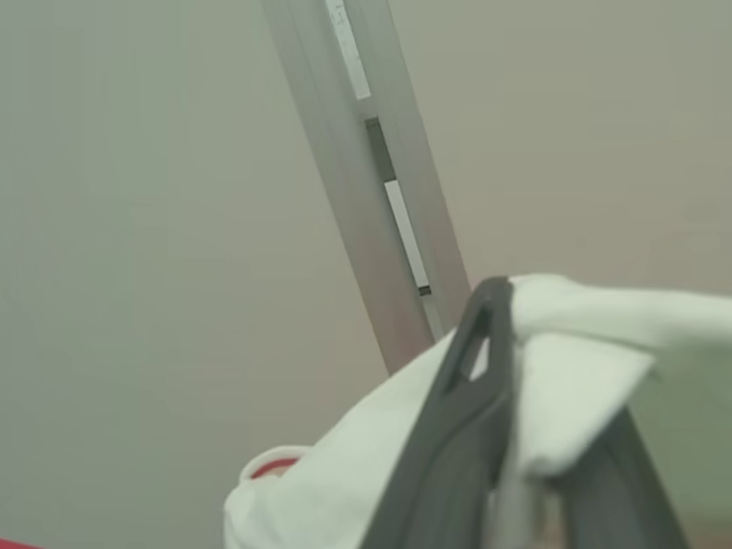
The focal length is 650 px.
Q: what's the real distance the spot at pixel (452, 220) to the spot at pixel (692, 34)
(Unit: cm)
A: 19.6 centimeters
Q: How far does the spot at pixel (155, 501) lie from the point of view of this shot? (Unit: cm)
A: 62.5 centimeters
Q: Identify whichever of the spot at pixel (163, 83) and the spot at pixel (452, 220) lies farther from the camera.
A: The spot at pixel (163, 83)
Q: Could you work out the distance between the spot at pixel (275, 94) and the spot at pixel (163, 83)? (Unit: cm)
A: 9.5 centimeters
